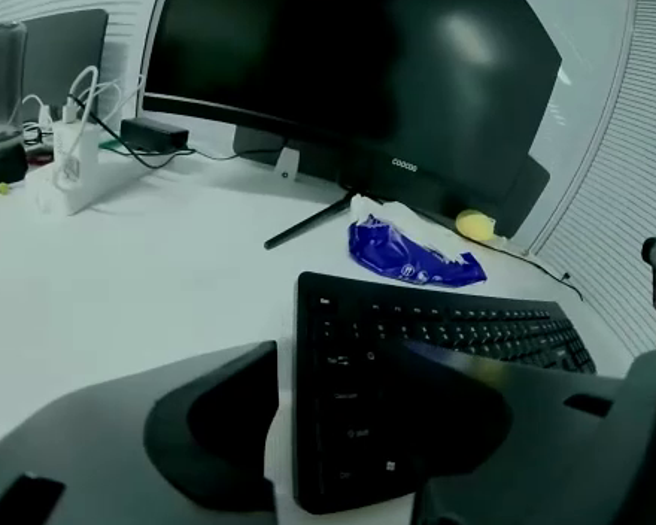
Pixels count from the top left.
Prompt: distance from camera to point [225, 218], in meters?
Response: 0.241 m

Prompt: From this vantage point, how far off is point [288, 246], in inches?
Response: 9.5 in

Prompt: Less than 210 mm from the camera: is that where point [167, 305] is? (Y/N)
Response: Y

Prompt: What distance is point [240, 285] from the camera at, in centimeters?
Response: 18.2 cm

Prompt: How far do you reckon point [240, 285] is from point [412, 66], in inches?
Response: 11.7 in

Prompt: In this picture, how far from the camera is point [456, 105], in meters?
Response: 0.234 m

